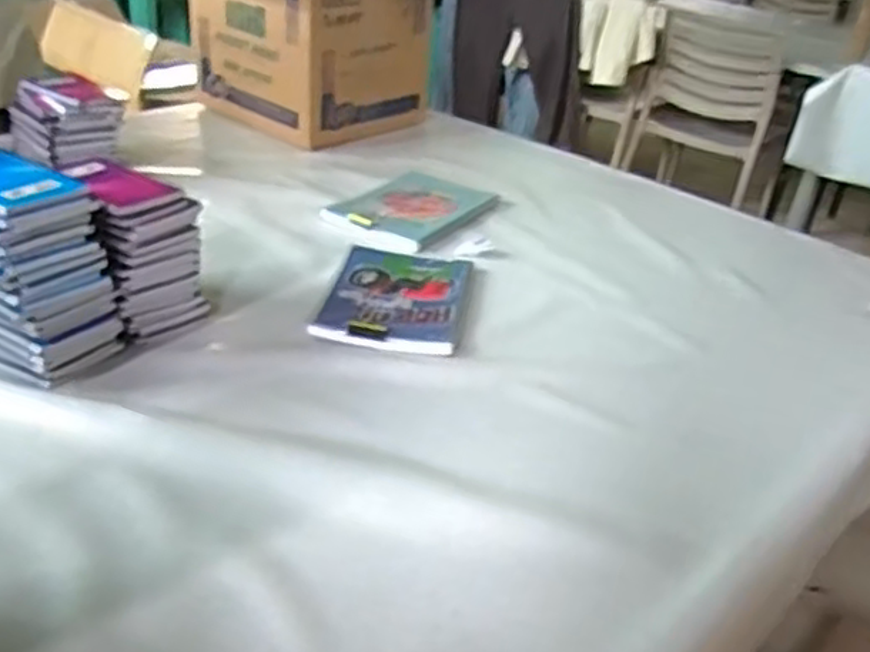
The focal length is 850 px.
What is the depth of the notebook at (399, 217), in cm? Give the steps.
Edge pixels: (321, 214), (499, 197)
Actual size ≈ 24.8 cm
Apparent size = √((499 - 321)² + (214 - 197)²) = 179 px
Distance from the camera = focal length · actual size / apparent size = 850 · 24.8 / 179 = 117.8 cm
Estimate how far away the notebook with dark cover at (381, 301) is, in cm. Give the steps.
Edge pixels: (326, 294), (468, 314)
Actual size ≈ 16.3 cm
Apparent size = √((468 - 326)² + (314 - 294)²) = 143 px
Distance from the camera = focal length · actual size / apparent size = 850 · 16.3 / 143 = 96.9 cm
